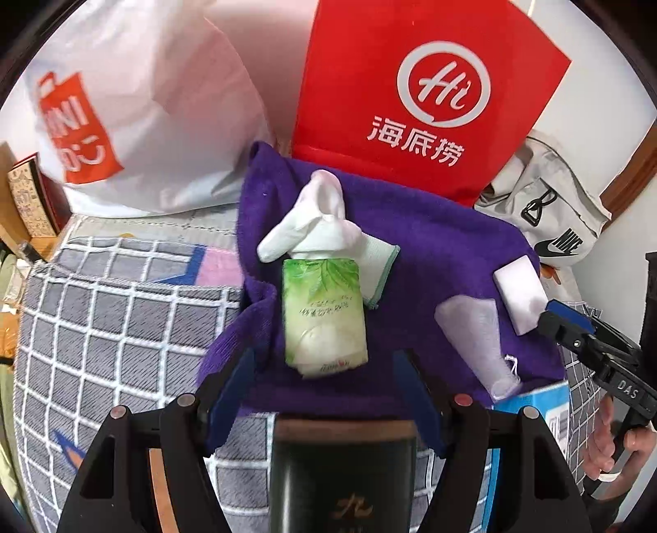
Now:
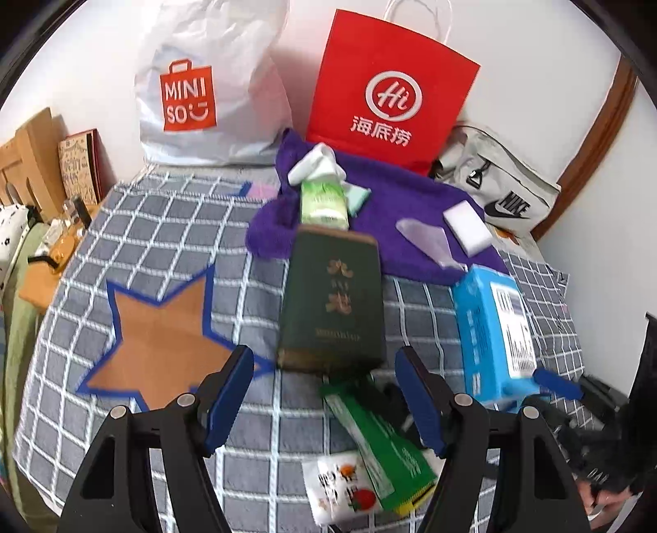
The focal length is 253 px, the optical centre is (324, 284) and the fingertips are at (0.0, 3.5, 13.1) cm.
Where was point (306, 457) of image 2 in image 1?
out of view
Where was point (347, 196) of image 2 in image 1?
[362, 273]
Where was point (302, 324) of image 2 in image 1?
out of view
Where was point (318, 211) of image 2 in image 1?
[314, 335]
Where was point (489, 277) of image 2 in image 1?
[546, 402]
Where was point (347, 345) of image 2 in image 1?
out of view
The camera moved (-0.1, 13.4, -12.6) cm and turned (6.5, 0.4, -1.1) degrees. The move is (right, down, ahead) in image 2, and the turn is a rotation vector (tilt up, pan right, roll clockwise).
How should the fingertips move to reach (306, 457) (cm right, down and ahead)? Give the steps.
Same point in image 1: out of view, so can't triangulate
Depth by eye ≈ 16.8 cm
Right of the camera ≈ -1.4 cm
Down from the camera ≈ 13.8 cm
From the fingertips = (right, down, depth) - fingertips = (-1.4, 13.8, 16.8) - (0.0, 3.5, 13.1) = (-1.4, 10.3, 3.7) cm
Between the fingers? no
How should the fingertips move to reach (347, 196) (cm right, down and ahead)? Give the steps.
Same point in image 1: (362, 273)
Lens distortion: small
Without the rotation = (362, 273) rotated by (-6.5, -0.4, 1.1) degrees = (360, 302)
Parallax in y = 302 - 196 = 106 px
Pixels from centre = 302 - 284 = 18 px
Depth = (focal length × move down - pixels from centre × move ahead) / parallax = (253 × 13.4 - 18 × (-12.6)) / 106 = (3390.2 - (-226.8)) / 106 = 3617 / 106 = 34.1 cm
Right of the camera ≈ 3.2 cm
Down from the camera ≈ -12.6 cm
From the fingertips = (right, down, depth) - fingertips = (3.2, -12.6, 34.1) - (0.0, 3.5, 13.1) = (3.2, -16.1, 21.0) cm
Between the fingers? no
